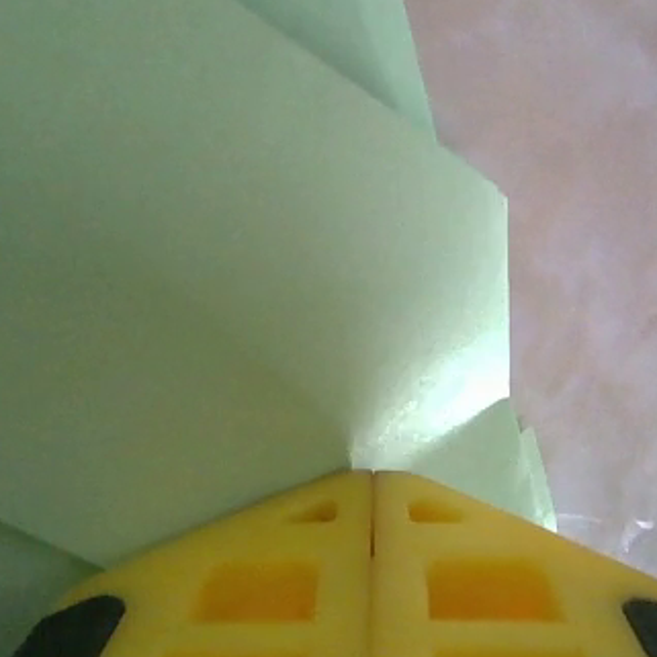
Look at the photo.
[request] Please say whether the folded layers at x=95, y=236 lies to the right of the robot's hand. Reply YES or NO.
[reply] NO
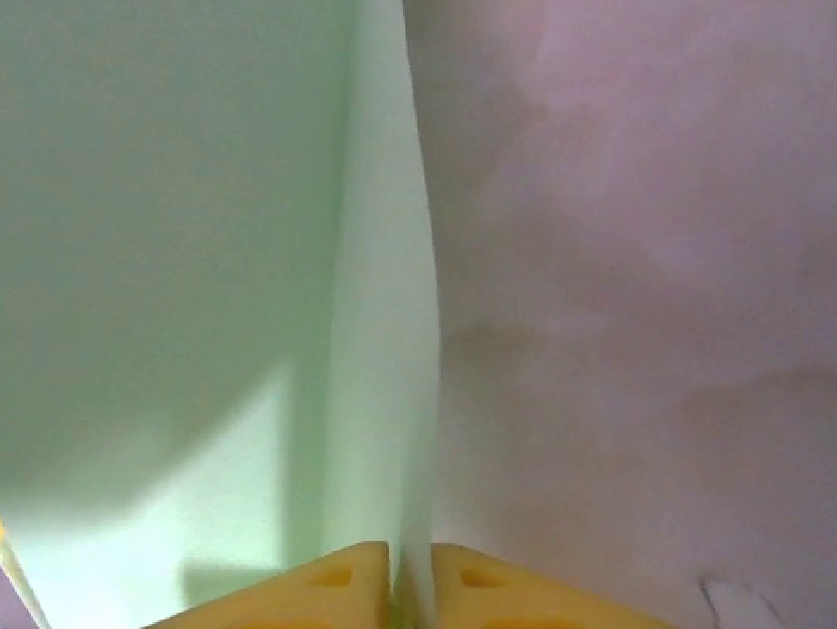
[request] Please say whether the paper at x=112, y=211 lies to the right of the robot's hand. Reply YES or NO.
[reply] NO
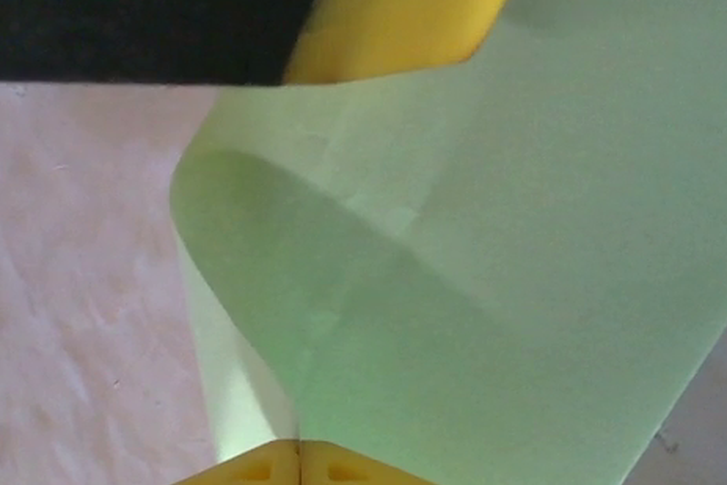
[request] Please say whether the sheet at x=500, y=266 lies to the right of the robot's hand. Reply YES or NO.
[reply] YES
